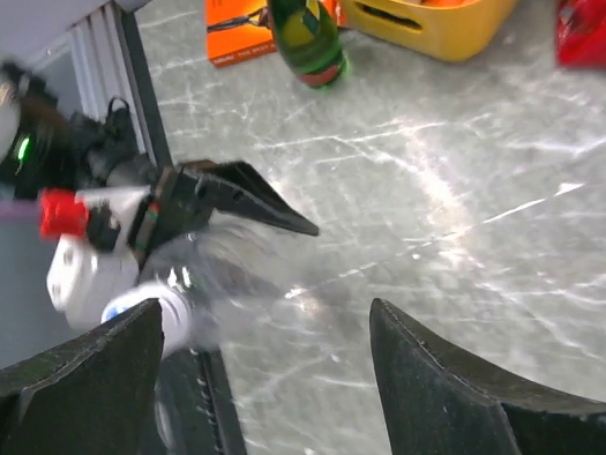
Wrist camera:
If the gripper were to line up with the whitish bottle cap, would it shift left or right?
left
